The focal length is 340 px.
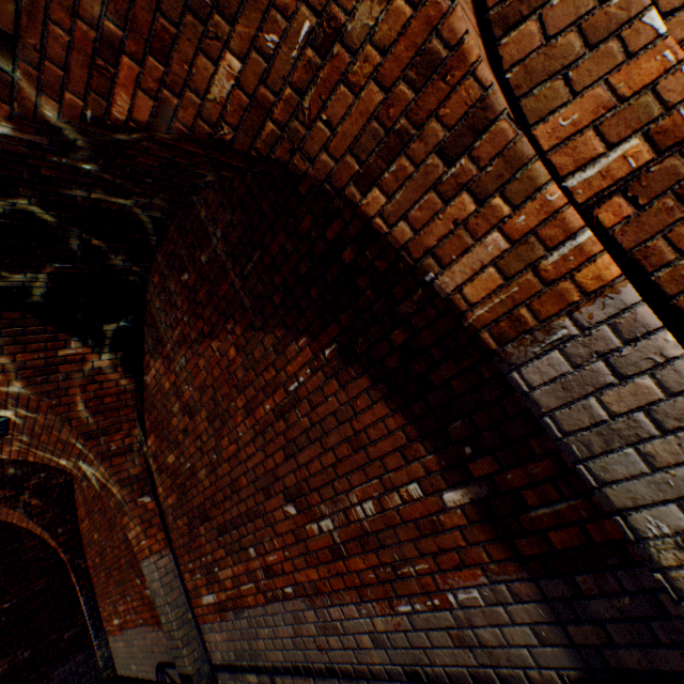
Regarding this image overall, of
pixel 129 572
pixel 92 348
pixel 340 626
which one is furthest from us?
pixel 129 572

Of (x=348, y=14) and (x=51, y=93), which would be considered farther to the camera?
(x=51, y=93)

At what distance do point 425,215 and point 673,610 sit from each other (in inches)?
66.7

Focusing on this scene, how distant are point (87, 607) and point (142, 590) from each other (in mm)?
3070

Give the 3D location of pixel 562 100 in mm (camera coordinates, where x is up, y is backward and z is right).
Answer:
(807, -1146, 739)

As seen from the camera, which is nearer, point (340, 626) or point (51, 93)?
point (51, 93)

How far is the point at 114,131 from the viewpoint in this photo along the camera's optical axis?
179 centimetres

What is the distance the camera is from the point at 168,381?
3617mm

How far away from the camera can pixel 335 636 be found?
2.39 m

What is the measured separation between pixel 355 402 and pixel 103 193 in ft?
7.92

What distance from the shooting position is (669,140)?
39.6 inches

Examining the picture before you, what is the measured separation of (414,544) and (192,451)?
2.46 m

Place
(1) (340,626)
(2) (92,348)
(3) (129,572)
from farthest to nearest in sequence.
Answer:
(3) (129,572) → (2) (92,348) → (1) (340,626)

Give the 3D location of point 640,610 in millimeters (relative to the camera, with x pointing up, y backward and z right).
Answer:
(-1005, -1278, 1117)

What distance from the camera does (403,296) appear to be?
1.75 meters

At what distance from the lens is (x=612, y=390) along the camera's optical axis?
109 centimetres

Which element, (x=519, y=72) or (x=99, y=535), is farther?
(x=99, y=535)

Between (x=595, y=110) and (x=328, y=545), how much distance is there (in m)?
2.62

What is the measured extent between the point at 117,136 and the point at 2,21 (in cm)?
52

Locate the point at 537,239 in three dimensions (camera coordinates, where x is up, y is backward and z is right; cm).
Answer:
(35, -116, 66)

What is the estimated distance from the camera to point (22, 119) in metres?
1.69

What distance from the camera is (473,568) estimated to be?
1679 mm

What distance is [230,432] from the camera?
296 centimetres
